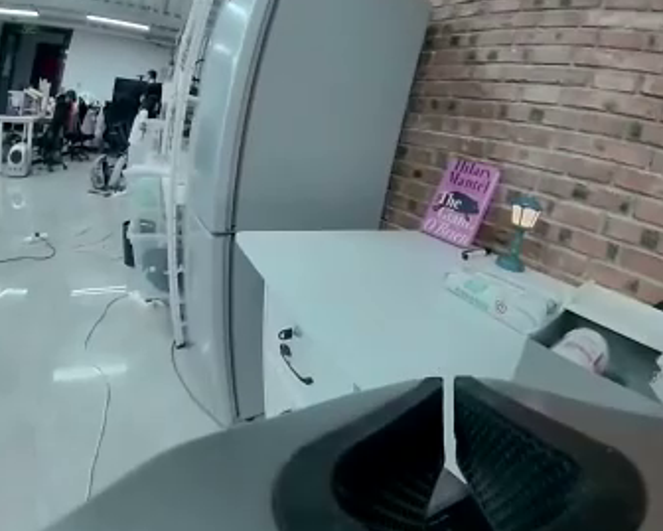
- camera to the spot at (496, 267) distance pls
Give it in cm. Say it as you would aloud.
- Sixty-two centimetres
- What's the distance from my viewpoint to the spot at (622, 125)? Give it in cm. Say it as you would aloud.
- Forty centimetres
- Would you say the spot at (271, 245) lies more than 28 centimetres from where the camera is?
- Yes
